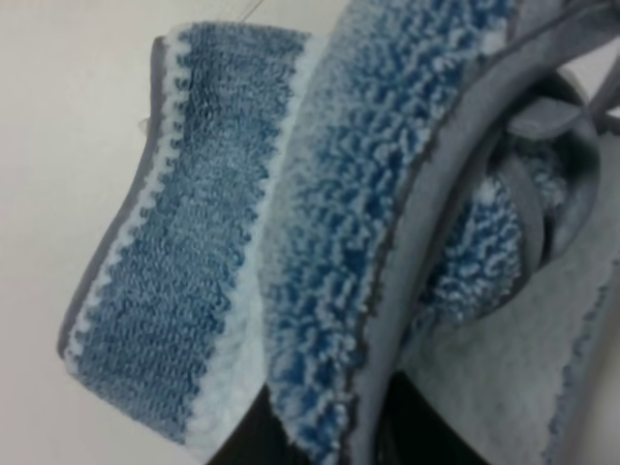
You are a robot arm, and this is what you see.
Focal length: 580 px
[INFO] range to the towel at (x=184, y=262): 213 millimeters
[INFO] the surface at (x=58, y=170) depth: 252 millimeters
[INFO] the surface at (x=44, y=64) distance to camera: 255 millimeters
